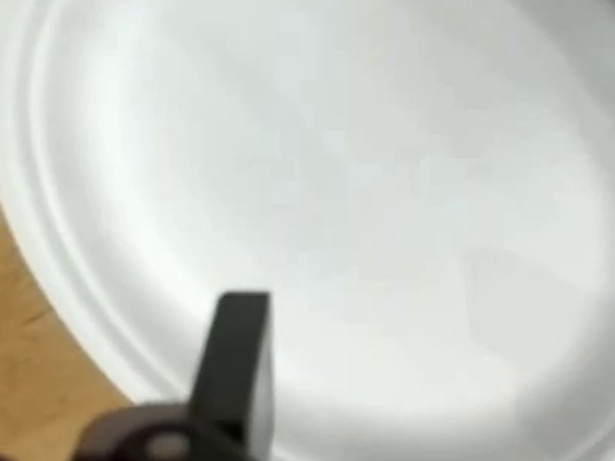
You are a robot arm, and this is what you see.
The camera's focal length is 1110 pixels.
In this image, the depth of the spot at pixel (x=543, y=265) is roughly 0.19m.
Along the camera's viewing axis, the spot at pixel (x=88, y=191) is 0.24m out.
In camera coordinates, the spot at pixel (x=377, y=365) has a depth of 0.22m.
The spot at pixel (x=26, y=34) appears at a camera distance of 0.21m.
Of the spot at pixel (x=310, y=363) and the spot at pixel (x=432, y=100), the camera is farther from the spot at pixel (x=310, y=363).
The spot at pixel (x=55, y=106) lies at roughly 0.22m from the camera.
